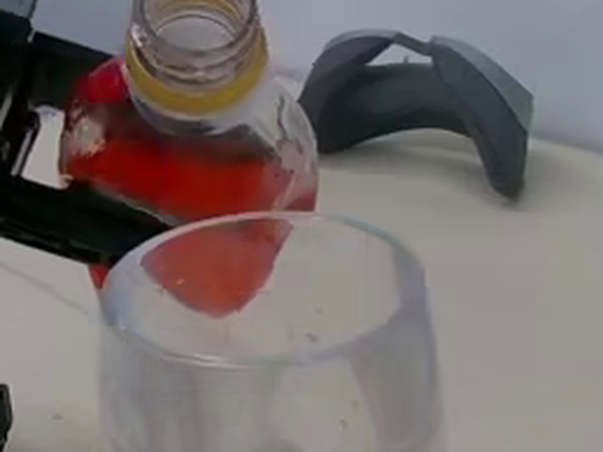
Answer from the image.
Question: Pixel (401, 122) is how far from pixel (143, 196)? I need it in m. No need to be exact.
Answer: 0.49 m

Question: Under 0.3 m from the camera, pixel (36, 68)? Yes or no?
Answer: Yes

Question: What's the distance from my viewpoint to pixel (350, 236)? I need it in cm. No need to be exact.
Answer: 19 cm

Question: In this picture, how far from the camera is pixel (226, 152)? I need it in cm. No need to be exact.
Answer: 22 cm

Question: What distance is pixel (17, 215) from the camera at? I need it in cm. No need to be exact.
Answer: 23 cm

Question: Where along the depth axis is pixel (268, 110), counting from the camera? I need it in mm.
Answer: 228 mm

